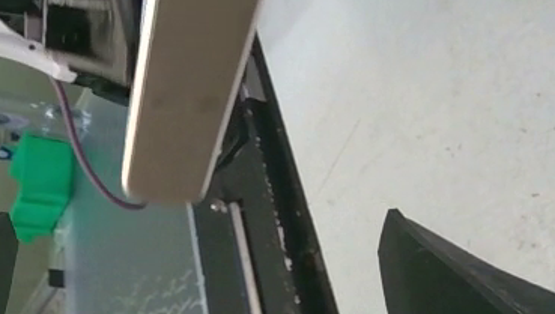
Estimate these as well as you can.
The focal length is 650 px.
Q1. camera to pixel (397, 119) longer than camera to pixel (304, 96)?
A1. No.

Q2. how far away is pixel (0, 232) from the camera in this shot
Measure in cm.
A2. Roughly 13.0 centimetres.

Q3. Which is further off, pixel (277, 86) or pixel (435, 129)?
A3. Pixel (277, 86).

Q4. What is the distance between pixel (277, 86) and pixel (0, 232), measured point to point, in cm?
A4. Roughly 45.0 centimetres.

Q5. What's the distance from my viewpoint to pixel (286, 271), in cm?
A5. Roughly 49.8 centimetres.

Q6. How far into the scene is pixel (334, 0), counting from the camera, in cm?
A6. Roughly 52.6 centimetres.

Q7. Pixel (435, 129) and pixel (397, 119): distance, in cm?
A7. Roughly 3.4 centimetres.

